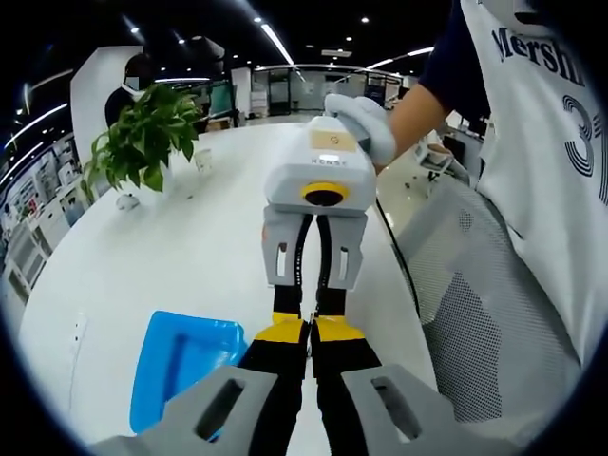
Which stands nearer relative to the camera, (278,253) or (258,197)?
(278,253)

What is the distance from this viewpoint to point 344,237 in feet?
0.525

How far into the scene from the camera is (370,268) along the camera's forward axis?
0.306 m

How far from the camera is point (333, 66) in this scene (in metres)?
4.519

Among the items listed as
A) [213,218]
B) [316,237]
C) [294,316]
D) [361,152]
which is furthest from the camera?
[213,218]

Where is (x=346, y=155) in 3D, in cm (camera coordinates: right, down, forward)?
(2.2, -4.1, 10.5)

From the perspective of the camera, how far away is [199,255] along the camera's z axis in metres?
0.327

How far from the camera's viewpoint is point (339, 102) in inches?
4.68

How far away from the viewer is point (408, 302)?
0.820 ft

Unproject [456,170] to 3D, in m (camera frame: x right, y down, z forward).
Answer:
(1.619, -0.633, 1.662)

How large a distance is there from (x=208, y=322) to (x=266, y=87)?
21.419ft

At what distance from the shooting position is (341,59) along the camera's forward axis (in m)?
4.316

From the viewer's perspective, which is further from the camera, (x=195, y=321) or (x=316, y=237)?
(x=316, y=237)

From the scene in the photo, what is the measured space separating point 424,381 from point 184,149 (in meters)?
0.684

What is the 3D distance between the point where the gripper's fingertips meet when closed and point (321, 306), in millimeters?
33

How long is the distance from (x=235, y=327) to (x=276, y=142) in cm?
93.5

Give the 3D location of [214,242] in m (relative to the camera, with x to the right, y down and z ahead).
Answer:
(-0.177, 0.026, 0.354)

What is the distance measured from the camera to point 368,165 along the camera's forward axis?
106 mm

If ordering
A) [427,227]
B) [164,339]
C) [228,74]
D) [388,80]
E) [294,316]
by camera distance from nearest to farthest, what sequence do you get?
1. [294,316]
2. [164,339]
3. [427,227]
4. [228,74]
5. [388,80]

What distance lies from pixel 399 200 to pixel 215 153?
1.849 m

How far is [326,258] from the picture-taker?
6.37 inches

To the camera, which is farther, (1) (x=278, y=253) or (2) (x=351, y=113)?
(1) (x=278, y=253)

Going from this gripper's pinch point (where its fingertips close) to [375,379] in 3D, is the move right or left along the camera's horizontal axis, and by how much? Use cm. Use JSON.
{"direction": "right", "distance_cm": 1.9}

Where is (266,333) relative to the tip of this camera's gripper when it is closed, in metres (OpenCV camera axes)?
(-0.023, -0.007, -0.029)

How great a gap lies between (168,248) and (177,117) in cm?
32.9

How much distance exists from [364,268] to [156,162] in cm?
51.7

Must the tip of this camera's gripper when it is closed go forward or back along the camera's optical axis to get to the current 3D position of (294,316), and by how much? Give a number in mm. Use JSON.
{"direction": "forward", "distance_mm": 30}
